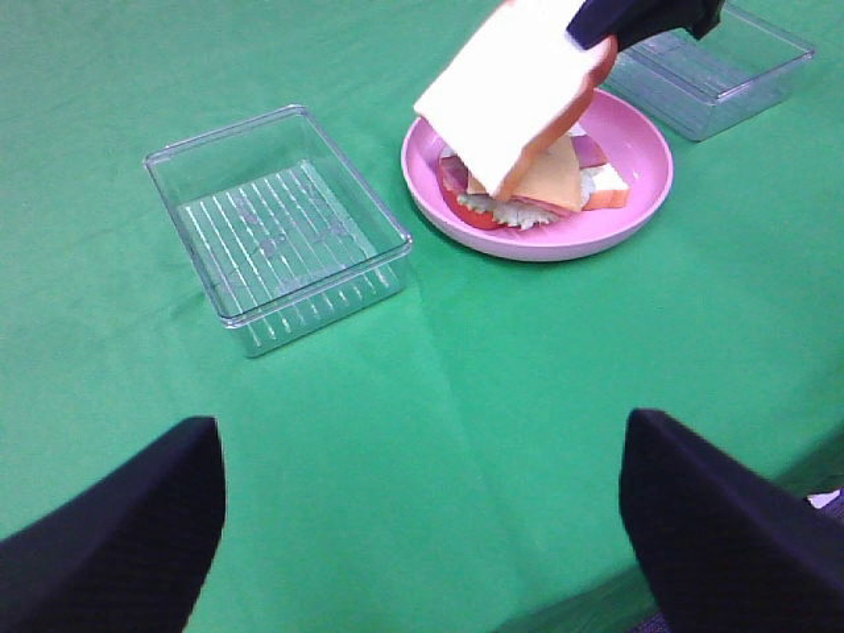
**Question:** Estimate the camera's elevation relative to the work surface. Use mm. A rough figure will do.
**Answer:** Roughly 356 mm

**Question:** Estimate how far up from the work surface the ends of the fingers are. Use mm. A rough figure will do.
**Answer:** Roughly 243 mm

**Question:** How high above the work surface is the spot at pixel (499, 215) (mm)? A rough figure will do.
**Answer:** Roughly 21 mm

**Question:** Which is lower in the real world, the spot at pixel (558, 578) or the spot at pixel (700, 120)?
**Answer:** The spot at pixel (558, 578)

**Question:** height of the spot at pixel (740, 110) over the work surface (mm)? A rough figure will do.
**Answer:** Roughly 17 mm

